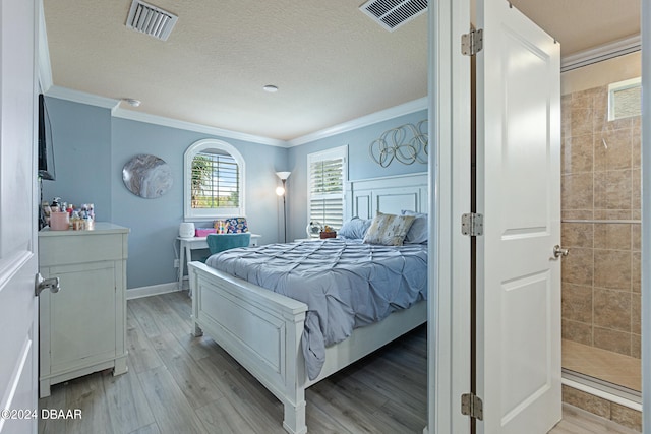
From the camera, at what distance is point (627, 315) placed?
2.26 metres

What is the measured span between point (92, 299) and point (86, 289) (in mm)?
81

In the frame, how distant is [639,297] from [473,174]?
78.4 inches

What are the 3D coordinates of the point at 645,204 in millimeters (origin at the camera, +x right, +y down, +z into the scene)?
(660, -25, 630)

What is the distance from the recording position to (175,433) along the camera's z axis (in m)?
1.63

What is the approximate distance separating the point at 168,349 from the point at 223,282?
857 millimetres

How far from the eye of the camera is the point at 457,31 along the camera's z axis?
4.42ft

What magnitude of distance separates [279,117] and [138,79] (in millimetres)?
1724

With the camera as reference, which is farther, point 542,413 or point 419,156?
point 419,156

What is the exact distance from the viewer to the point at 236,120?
439 centimetres

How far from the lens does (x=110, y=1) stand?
194 cm

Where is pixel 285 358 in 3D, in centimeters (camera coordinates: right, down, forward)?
(-22, 79, 171)

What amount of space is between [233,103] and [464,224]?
10.7ft

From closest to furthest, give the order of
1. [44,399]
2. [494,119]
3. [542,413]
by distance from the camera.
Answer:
[494,119] → [542,413] → [44,399]

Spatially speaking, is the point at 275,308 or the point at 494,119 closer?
the point at 494,119

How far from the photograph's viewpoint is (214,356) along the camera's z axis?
8.07 ft

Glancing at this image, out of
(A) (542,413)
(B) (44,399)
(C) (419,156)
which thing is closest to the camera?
(A) (542,413)

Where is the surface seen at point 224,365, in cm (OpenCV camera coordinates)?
(-77, 113, 232)

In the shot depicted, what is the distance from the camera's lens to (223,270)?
100 inches

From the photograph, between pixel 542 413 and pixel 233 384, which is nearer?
pixel 542 413

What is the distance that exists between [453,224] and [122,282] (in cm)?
227

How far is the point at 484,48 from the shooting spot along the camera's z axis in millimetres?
1319

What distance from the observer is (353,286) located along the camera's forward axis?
1938mm
